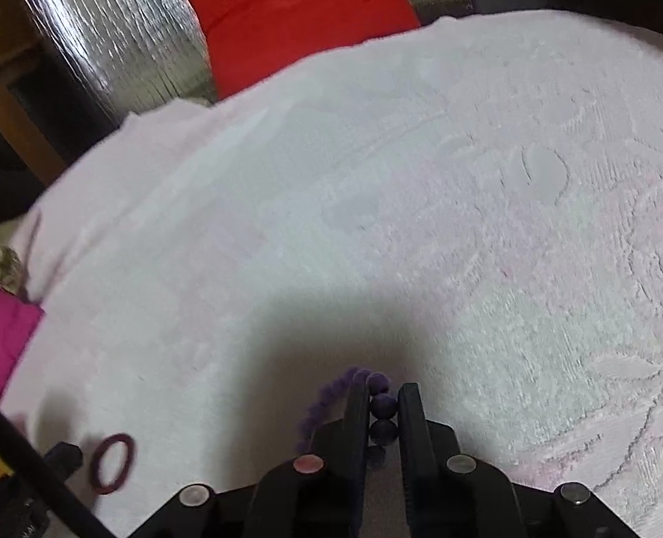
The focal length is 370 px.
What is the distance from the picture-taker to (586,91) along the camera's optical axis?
232mm

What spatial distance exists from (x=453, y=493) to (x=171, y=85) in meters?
1.037

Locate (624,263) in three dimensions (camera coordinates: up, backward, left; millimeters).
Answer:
(6, -140, -143)

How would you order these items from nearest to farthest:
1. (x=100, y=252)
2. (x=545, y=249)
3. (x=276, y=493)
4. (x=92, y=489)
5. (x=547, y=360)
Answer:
1. (x=276, y=493)
2. (x=547, y=360)
3. (x=545, y=249)
4. (x=92, y=489)
5. (x=100, y=252)

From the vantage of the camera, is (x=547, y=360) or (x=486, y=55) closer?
(x=547, y=360)

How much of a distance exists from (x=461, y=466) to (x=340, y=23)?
69.9cm

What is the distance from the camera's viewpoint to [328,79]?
0.433m

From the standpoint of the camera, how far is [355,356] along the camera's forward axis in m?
0.172

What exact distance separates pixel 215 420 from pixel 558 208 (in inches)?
8.82

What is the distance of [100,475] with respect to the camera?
20.3 centimetres

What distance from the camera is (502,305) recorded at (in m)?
0.156

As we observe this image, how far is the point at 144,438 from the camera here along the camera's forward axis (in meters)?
0.205

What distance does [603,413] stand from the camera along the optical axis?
107mm

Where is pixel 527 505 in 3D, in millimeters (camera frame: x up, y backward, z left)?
(-47, -55, -38)

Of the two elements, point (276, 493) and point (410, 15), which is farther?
point (410, 15)

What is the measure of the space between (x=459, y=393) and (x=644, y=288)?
105mm

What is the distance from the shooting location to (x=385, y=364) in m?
0.163

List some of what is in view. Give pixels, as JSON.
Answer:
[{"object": "purple bead bracelet", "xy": [384, 403]}]
